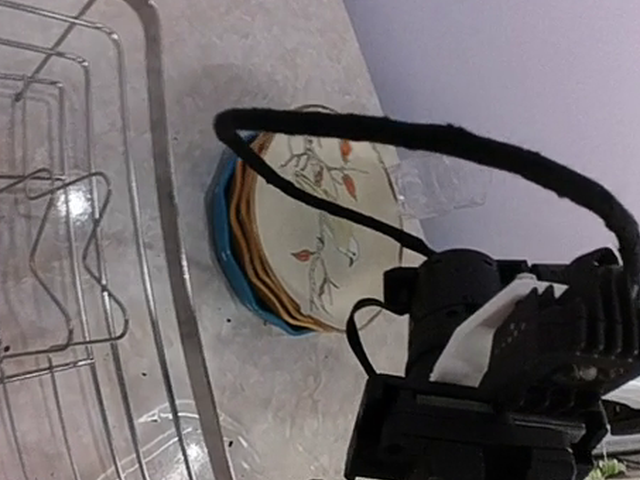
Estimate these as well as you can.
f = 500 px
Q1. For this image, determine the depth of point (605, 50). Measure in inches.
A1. 24.0 in

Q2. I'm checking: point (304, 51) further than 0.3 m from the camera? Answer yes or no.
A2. Yes

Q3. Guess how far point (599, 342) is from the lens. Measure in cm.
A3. 10.5 cm

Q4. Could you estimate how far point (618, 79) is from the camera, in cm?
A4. 61.3 cm

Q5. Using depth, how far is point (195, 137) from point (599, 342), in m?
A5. 0.365 m

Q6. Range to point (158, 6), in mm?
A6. 393 mm

